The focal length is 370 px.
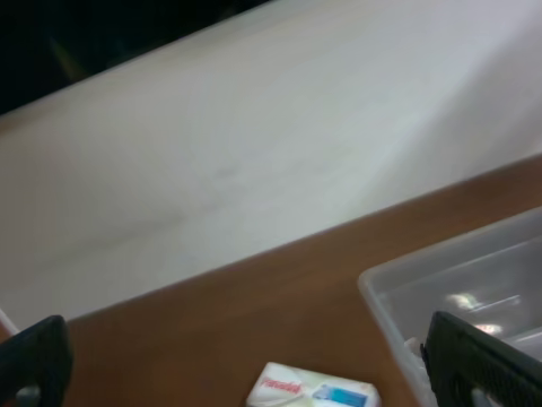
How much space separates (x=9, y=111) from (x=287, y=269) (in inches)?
20.11

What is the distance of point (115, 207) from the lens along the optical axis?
0.629 meters

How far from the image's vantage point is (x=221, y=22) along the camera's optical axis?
53.8cm

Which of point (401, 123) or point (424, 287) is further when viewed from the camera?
point (401, 123)

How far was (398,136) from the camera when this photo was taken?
0.634m

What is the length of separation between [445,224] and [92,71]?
58.9 centimetres

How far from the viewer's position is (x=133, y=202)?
630 millimetres

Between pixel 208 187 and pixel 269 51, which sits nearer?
pixel 269 51

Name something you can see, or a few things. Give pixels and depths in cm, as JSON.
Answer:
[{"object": "white-and-blue carton", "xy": [313, 389], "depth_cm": 36.0}]

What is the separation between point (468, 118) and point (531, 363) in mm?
654

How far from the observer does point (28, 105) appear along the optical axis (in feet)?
1.809

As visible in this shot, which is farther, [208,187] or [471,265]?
[208,187]

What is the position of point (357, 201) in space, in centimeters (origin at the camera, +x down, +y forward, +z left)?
(-0.3, 67.3, -15.5)

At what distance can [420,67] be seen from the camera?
23.31 inches

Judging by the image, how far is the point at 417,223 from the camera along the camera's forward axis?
604 millimetres

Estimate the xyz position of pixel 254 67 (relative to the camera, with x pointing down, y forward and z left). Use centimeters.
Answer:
(-21.0, 56.6, 2.6)

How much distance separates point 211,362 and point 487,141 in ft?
1.902

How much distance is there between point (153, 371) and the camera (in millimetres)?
501
